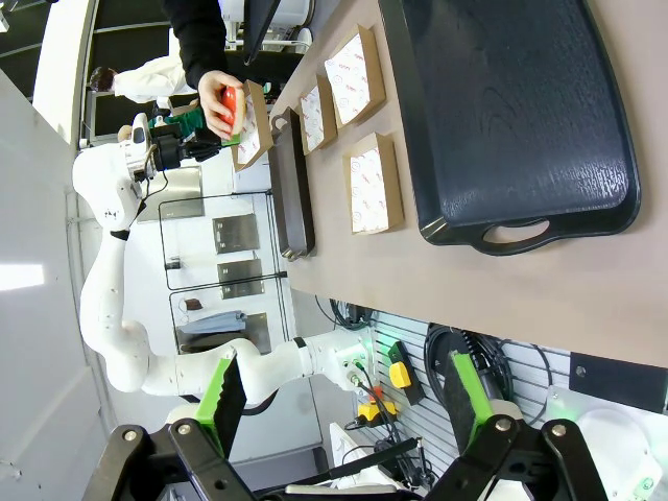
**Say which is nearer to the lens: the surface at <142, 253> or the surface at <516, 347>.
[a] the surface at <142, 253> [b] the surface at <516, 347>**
[b]

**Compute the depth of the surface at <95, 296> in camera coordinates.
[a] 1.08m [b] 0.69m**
[b]

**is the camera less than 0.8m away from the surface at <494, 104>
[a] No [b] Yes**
[b]

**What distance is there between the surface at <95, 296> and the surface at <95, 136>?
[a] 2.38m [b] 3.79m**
[b]

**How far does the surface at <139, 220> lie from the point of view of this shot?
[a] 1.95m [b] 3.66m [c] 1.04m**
[b]

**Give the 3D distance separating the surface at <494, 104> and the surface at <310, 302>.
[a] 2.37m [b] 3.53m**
[b]

